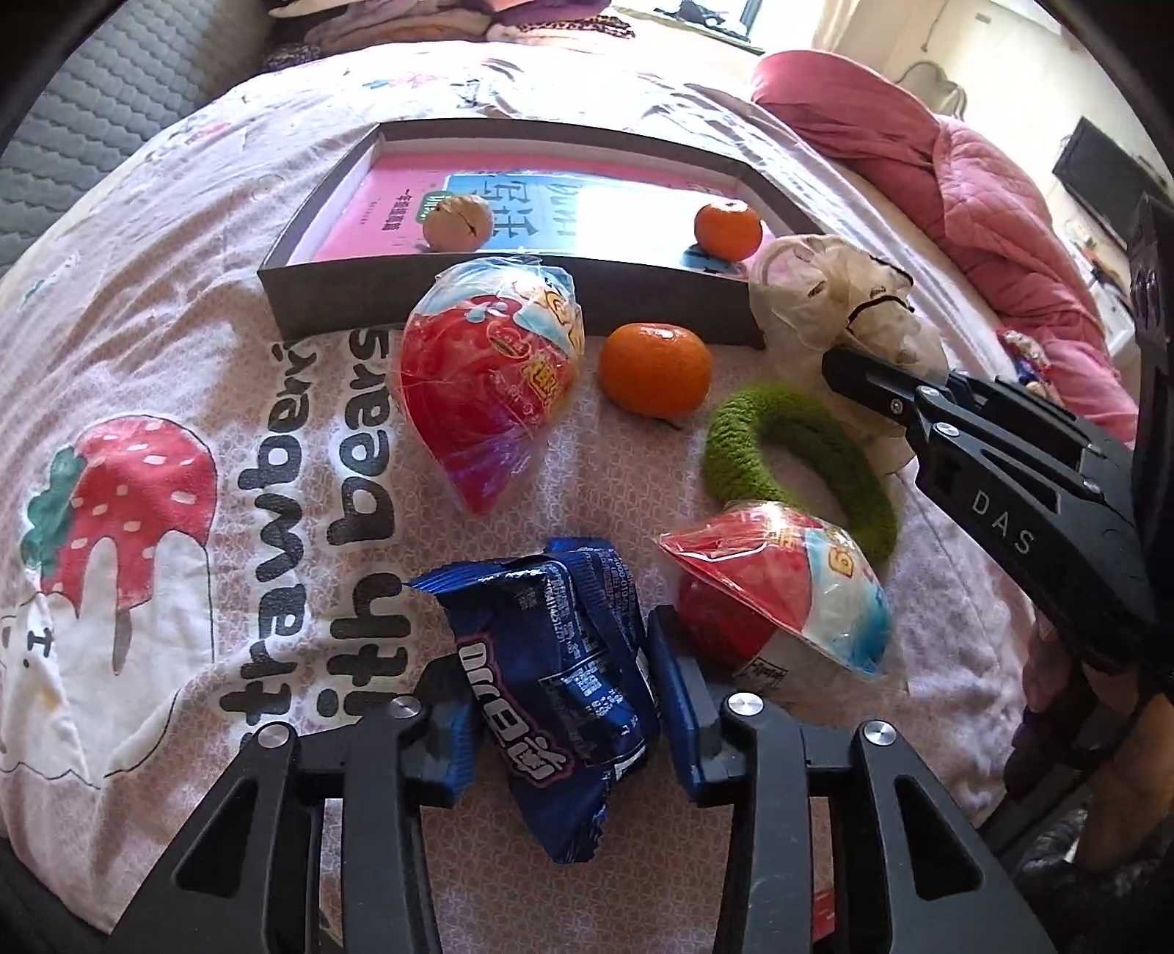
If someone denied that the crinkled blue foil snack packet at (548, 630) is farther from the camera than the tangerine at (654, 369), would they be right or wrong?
right

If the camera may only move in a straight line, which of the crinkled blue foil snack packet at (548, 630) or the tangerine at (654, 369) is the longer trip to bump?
the tangerine

